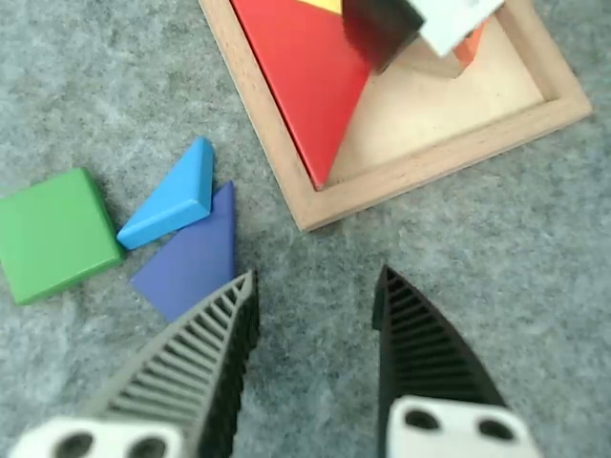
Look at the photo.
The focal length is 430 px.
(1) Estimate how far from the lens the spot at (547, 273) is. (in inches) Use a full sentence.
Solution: The camera sees the spot at (547, 273) at a depth of 6.5 in.
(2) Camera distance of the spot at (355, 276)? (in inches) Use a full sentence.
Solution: In camera coordinates, the spot at (355, 276) has a depth of 6.1 in.
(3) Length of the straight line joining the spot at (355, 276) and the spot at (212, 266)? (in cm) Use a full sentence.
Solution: In the real scene, the spot at (355, 276) and the spot at (212, 266) are separated by 5.1 cm, point to point.
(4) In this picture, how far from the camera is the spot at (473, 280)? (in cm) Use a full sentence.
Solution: The estimated depth of the spot at (473, 280) from the camera is 16.0 cm.
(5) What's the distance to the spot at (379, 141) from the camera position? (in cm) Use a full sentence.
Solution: The distance between the lens and the spot at (379, 141) is 16.8 cm.
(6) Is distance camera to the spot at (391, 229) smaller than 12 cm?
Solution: nope
